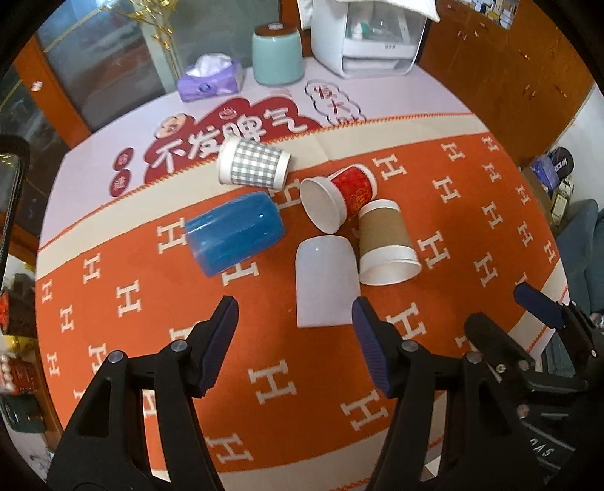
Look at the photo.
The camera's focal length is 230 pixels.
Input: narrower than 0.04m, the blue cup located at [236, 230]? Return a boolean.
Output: false
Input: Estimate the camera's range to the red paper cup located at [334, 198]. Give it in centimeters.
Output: It's 24.4cm away.
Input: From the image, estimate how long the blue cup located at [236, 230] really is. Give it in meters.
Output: 0.104m.
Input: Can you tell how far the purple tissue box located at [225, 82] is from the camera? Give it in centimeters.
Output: Depth: 39.7cm.
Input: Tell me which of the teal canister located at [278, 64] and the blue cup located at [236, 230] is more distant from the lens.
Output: the teal canister
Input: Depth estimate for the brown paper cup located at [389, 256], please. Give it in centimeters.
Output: Looks like 21.9cm.
